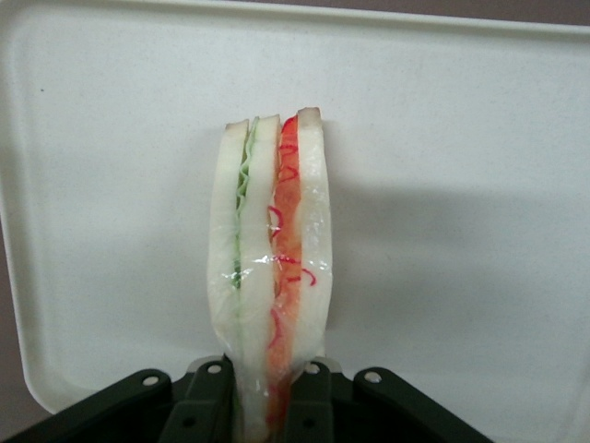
Give me the depth of the cream tray seen at (460, 185). In inches, please. Reply in plain English.

The range from the camera to the cream tray seen at (460, 185) is 7.9 inches.

What's the distance to the sandwich from the camera position (inches)? Reply in plain English.

In camera coordinates, the sandwich has a depth of 5.4 inches.

In the actual world, the spot at pixel (54, 207) is how far from the spot at pixel (545, 402) (inches)? Reply in plain English.

The distance separating the spot at pixel (54, 207) and the spot at pixel (545, 402) is roughly 13.3 inches.

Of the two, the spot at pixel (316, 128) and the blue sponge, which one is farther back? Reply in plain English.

This image doesn't seem to have a blue sponge in it.

How far does the spot at pixel (133, 120) sit from the spot at pixel (241, 117) (inches)? Reply in plain English.

Straight-line distance, the spot at pixel (241, 117) to the spot at pixel (133, 120): 2.5 inches.

